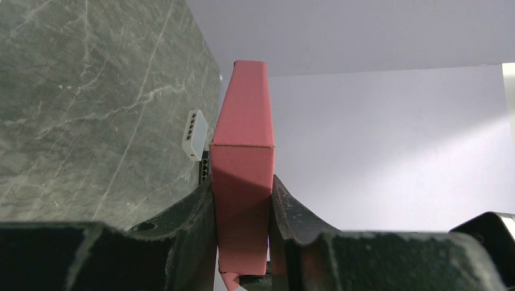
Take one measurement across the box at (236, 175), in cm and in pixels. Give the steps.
Actual size: about 2.5 cm
Endpoints: (211, 177), (273, 173)
Size in pixels = sqrt((273 - 211)^2 + (177 - 173)^2) = 62 px
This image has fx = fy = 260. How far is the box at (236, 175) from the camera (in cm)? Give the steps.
Distance from the camera = focal length * actual size / size in pixels = 260 * 2.5 / 62 = 10.5 cm
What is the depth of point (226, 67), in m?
0.855
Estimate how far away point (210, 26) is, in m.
0.680
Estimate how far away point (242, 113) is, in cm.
12.2
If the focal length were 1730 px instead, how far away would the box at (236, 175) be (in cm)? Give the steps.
Distance from the camera = focal length * actual size / size in pixels = 1730 * 2.5 / 62 = 69.8 cm
